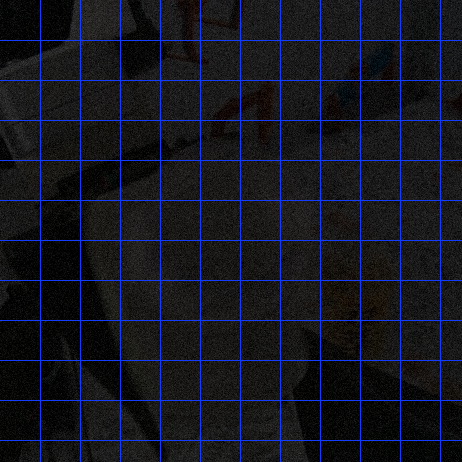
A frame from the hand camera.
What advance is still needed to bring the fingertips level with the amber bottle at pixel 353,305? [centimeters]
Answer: The amber bottle at pixel 353,305: 17 cm.
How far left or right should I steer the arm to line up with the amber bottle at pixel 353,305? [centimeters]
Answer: Something like 16 cm to the right.
